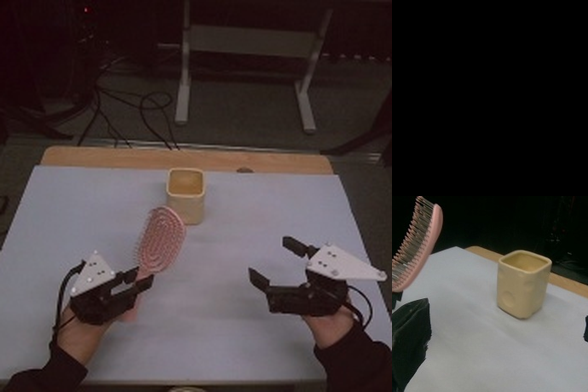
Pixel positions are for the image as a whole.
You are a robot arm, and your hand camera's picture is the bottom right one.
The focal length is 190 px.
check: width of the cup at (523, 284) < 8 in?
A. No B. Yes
B
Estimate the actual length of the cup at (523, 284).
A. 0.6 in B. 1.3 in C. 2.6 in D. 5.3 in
D
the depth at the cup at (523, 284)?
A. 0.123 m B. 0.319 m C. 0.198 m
B
